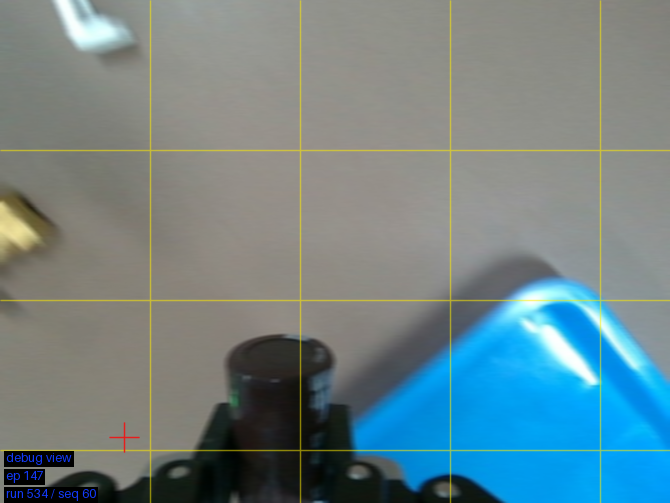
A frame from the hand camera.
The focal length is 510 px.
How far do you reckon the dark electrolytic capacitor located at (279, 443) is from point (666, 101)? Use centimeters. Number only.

32.3

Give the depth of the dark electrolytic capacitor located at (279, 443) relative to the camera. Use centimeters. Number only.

13.3

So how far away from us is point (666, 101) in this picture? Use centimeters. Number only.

32.1

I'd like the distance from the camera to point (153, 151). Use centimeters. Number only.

31.3

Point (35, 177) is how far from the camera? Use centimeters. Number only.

31.3

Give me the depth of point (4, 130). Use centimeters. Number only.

30.6

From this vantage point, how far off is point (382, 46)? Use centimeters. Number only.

30.6

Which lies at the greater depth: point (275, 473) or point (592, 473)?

point (592, 473)

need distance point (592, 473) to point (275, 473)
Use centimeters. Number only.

33.6

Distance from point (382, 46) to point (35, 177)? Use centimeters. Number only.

23.1

